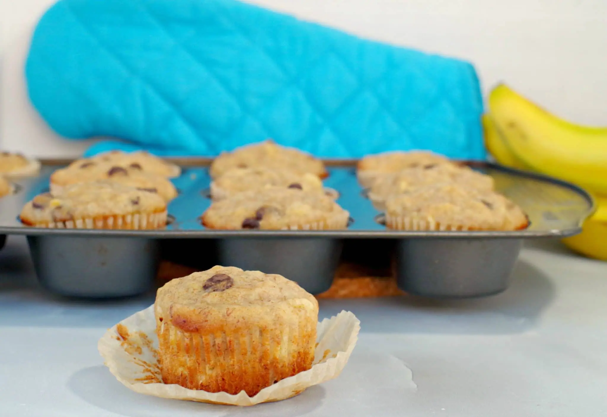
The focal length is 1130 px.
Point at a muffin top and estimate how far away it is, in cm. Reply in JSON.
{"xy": [229, 300], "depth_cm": 46.2}
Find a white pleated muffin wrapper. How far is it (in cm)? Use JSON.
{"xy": [148, 378], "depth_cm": 47.6}
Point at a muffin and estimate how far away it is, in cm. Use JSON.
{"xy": [234, 329], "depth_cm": 45.2}
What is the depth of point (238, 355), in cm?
45.8
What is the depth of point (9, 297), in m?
0.60
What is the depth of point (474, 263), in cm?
58.2
